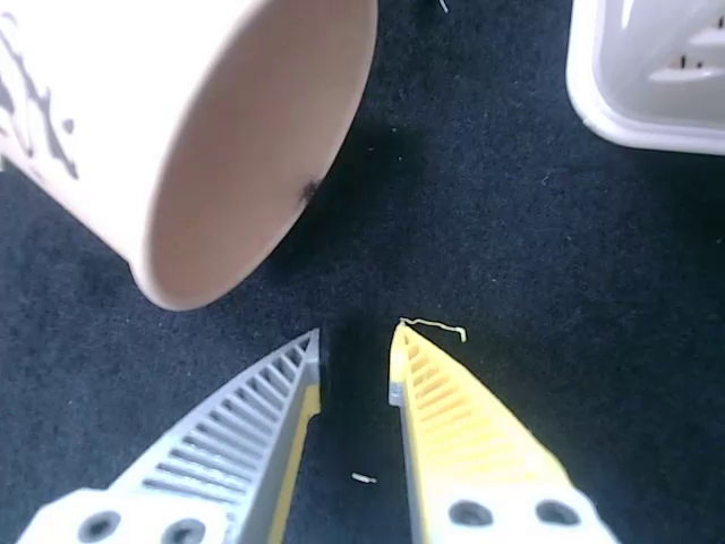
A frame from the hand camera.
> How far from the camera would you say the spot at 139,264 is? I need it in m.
0.081 meters or so.
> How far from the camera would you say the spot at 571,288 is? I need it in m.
0.135 meters or so.
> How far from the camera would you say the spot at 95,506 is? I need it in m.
0.072 meters or so.
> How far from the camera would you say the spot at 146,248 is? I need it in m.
0.079 meters or so.
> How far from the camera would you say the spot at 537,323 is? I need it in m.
0.135 meters or so.
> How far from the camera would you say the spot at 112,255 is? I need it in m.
0.147 meters or so.
